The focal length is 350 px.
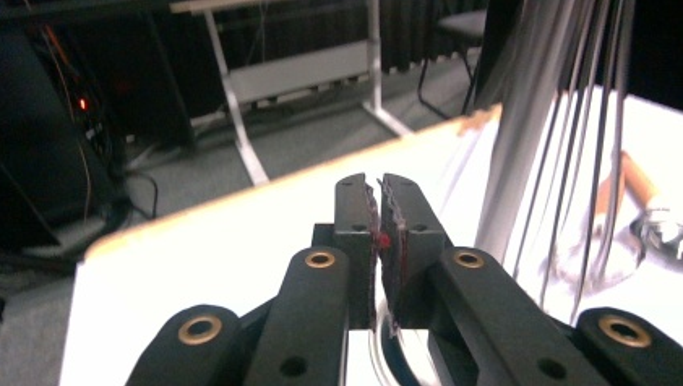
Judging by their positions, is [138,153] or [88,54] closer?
[88,54]

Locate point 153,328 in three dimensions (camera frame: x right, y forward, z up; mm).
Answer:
(-163, 302, -117)

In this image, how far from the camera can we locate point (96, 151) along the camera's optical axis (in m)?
1.386

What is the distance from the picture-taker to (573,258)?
1.067ft

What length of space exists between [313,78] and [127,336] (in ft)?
4.983

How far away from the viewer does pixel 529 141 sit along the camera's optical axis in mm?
157

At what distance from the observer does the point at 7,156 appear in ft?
3.644

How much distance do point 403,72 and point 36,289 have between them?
2.167m

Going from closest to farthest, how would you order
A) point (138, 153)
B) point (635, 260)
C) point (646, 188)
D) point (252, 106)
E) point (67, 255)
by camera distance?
point (635, 260), point (646, 188), point (67, 255), point (138, 153), point (252, 106)

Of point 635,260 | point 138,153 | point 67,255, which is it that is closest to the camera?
point 635,260

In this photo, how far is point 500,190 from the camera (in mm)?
174

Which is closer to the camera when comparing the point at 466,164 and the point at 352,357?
the point at 352,357

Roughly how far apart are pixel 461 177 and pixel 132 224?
1.383 meters

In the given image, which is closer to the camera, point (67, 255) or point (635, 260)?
point (635, 260)

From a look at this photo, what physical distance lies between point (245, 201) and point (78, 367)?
23.5 centimetres

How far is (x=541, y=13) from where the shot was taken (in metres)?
0.128

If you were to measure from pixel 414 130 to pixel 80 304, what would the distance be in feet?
5.324

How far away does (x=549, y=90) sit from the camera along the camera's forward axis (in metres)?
0.143

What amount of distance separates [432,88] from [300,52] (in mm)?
837

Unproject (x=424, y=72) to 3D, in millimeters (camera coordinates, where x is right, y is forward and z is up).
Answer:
(532, 2262, 777)

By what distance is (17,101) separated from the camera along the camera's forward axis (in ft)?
3.445

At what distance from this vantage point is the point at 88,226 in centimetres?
136.8

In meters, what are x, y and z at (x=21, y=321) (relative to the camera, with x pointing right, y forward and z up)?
(-0.978, 1.069, -0.395)
